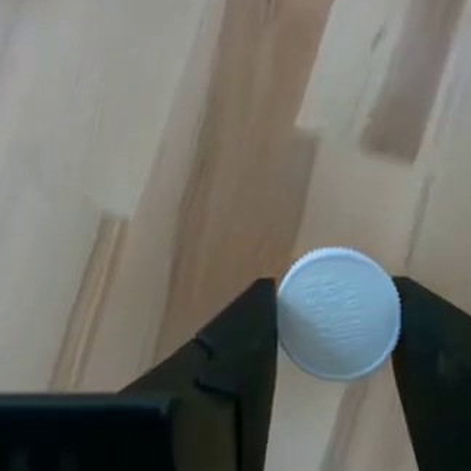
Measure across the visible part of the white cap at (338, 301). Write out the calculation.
True size ≈ 2.6 cm
Opposite edges: (338, 247), (338, 380)
Size in pixels = 380 - 247 = 133 px
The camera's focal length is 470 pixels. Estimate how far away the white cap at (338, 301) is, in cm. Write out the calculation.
Distance from the camera = focal length * true size / size in pixels = 470 * 2.6 / 133 = 9.2 cm
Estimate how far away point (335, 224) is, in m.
0.169
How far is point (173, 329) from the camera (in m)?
0.170
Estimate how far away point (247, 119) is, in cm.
17.1
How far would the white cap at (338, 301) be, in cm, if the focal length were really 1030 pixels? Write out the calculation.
Distance from the camera = focal length * true size / size in pixels = 1030 * 2.6 / 133 = 20.1 cm
